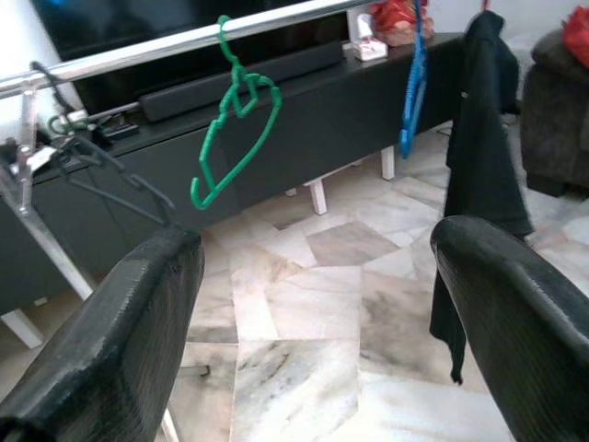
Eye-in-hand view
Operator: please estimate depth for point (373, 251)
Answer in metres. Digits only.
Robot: 1.268
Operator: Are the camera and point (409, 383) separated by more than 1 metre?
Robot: no
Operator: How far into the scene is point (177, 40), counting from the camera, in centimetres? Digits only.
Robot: 42.1
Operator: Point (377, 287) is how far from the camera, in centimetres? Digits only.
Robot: 112.4
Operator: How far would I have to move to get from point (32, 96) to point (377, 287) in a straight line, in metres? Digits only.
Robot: 0.950
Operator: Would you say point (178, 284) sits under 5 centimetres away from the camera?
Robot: no
